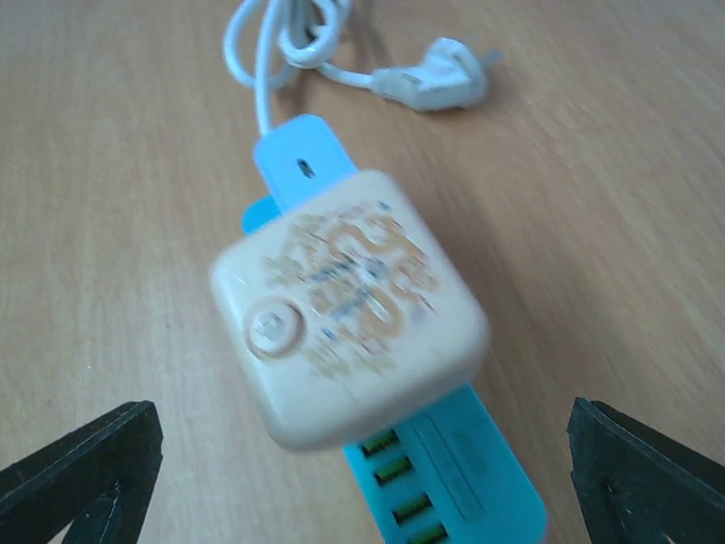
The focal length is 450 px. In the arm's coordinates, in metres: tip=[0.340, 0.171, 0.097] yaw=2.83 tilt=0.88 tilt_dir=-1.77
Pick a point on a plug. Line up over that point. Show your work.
Plug: at (449, 79)
Where the gripper would land: (363, 427)
Offset right in the picture ≈ 0.032 m
Offset up in the picture ≈ 0.157 m
Picture right, in the arm's axes = (cos(yaw), sin(yaw)) = (cos(2.83), sin(2.83)) = (-0.952, 0.307)
Picture up, in the arm's axes = (-sin(yaw), cos(yaw)) = (-0.307, -0.952)
Move = offset right * picture right + offset up * picture up = 0.032 * (-0.952, 0.307) + 0.157 * (-0.307, -0.952) = (-0.079, -0.140) m
Target = tip + move = (0.340, 0.171) + (-0.079, -0.140) = (0.261, 0.031) m
Length of the move = sqrt((-0.079)^2 + (-0.140)^2) = 0.161 m
Lined up to begin with (within 0.02 m)? 0.161 >= 0.02, so no
